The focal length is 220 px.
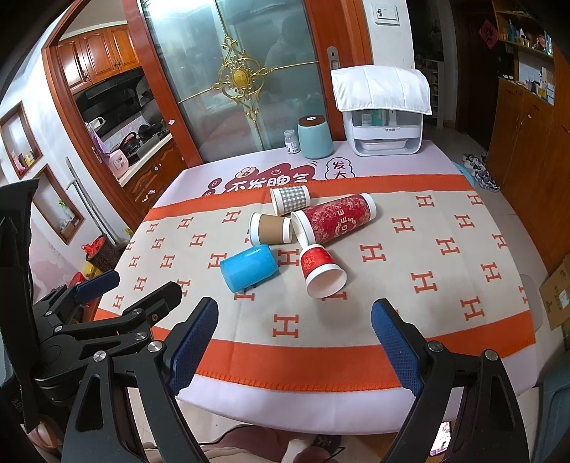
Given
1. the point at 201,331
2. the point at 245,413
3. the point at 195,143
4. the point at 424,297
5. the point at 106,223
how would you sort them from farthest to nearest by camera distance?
1. the point at 106,223
2. the point at 195,143
3. the point at 424,297
4. the point at 245,413
5. the point at 201,331

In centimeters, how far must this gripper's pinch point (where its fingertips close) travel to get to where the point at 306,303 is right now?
28.7

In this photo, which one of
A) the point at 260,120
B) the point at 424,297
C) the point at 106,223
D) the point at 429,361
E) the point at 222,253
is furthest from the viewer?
the point at 106,223

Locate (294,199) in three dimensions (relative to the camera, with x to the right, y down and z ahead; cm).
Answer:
(-0.1, -11.1, 53.5)

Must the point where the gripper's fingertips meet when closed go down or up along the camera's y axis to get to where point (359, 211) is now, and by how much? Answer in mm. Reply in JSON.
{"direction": "up", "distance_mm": 107}

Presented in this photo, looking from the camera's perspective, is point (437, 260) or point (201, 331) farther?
point (437, 260)

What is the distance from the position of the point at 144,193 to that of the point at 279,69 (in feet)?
4.950

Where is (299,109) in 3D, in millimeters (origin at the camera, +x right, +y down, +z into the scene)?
(22, -559, 785)

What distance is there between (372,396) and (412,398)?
0.069 metres

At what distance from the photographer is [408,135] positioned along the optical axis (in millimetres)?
595

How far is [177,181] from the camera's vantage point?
92.6cm

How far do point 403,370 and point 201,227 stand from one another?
2.130 ft

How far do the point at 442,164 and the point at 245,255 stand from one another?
0.702 meters

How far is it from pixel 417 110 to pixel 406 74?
5.14 inches

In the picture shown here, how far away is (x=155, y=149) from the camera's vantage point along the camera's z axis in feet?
5.232

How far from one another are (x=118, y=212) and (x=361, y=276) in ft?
5.652

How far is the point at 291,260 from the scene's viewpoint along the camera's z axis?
479mm

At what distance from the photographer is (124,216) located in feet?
4.279

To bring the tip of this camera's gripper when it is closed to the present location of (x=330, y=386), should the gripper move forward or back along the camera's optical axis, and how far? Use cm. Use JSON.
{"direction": "forward", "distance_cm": 16.7}

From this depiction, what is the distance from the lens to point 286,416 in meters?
0.275

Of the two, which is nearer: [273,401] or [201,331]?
[201,331]

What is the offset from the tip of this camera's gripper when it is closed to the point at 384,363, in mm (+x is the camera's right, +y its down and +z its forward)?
(146, 159, 170)

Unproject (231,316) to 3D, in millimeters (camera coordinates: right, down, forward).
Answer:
(-129, 147, 417)

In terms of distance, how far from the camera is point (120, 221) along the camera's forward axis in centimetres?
135.0

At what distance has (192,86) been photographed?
688 mm

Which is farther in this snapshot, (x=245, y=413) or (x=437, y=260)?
(x=437, y=260)

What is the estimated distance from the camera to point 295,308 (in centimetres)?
40.3
